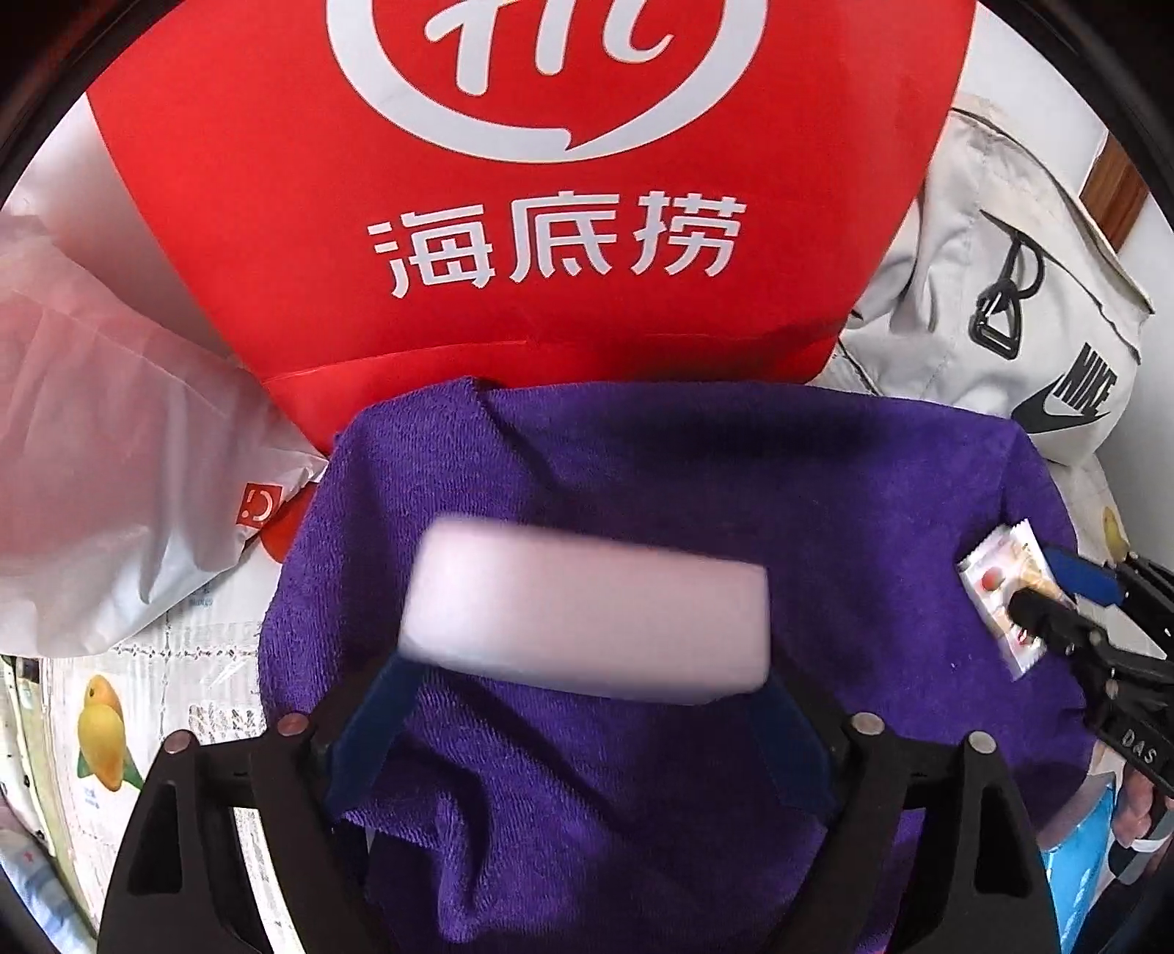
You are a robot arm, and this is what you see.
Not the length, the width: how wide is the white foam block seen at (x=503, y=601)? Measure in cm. 3.4 centimeters.
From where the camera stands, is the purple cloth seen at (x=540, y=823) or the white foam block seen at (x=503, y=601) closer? The white foam block.
